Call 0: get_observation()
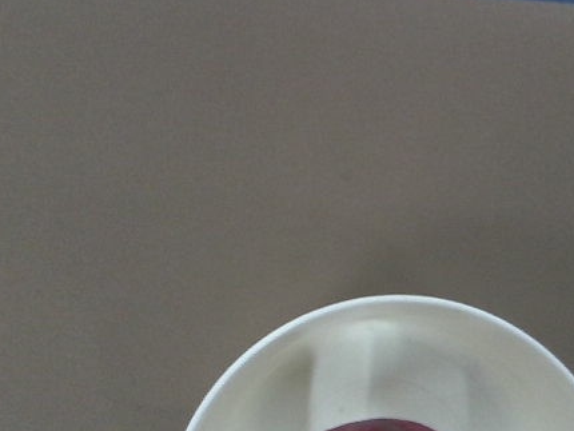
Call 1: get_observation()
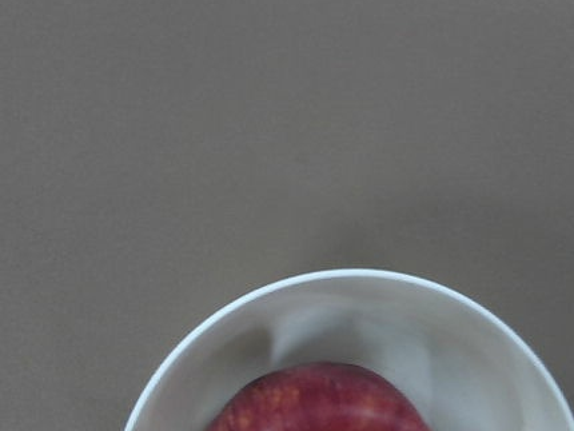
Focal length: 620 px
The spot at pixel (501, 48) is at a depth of 20.1 centimetres.
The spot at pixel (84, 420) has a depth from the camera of 20.3 centimetres.
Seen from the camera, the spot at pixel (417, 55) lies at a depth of 20.2 centimetres.
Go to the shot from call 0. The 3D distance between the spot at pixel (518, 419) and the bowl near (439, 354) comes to 3.0 centimetres.
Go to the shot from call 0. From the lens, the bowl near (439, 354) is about 19.0 centimetres away.
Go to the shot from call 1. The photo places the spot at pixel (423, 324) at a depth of 18.0 centimetres.
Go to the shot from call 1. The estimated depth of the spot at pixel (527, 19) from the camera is 20.1 centimetres.
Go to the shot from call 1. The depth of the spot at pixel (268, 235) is 20.2 centimetres.
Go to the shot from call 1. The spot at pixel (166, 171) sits 20.5 centimetres from the camera.
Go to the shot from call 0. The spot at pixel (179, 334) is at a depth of 20.9 centimetres.
